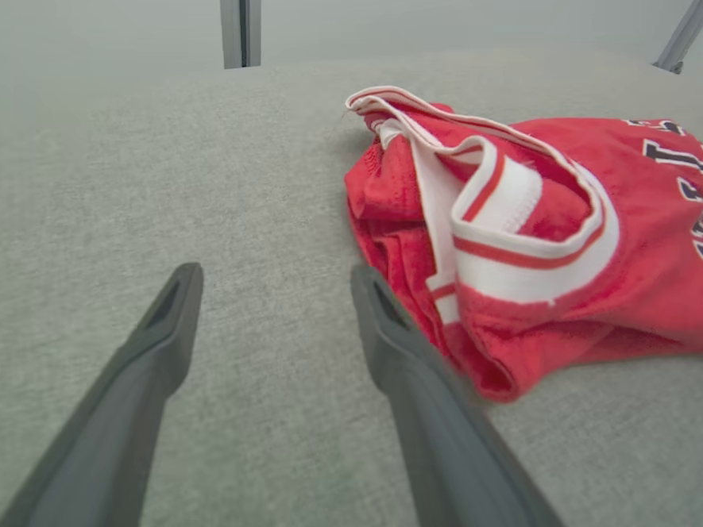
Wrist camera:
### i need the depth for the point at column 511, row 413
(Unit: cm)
The depth is 14.0 cm.

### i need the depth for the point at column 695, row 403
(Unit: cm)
The depth is 15.6 cm.

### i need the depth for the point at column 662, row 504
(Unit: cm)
The depth is 13.1 cm.

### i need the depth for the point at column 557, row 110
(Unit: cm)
The depth is 31.1 cm.

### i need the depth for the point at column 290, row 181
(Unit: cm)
The depth is 20.3 cm.

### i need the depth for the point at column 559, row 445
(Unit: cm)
The depth is 13.6 cm.

